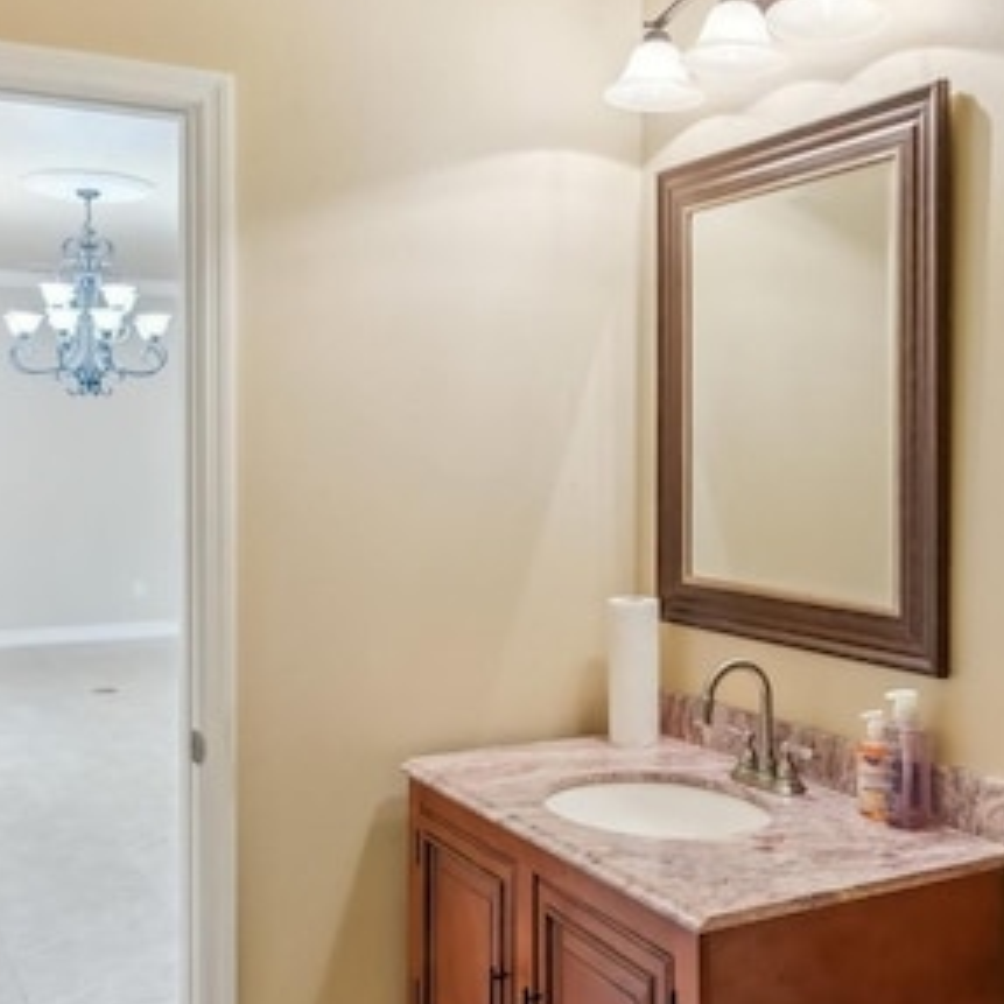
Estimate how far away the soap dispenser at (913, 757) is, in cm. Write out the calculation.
Edge pixels: (907, 688), (913, 828)
Physical span ≈ 20.8 cm
Span in pixels = √((913 - 907)² + (828 - 688)²) = 140 px
Focal length ≈ 1230 px
Distance = focal length × physical span / span in pixels = 1230 × 20.8 / 140 = 182.7 cm
